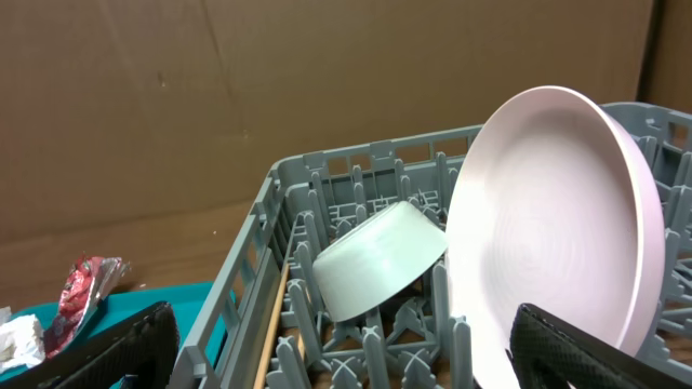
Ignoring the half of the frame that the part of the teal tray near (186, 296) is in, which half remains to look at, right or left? right
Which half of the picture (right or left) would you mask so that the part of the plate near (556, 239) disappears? right
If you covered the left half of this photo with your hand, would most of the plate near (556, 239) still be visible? yes
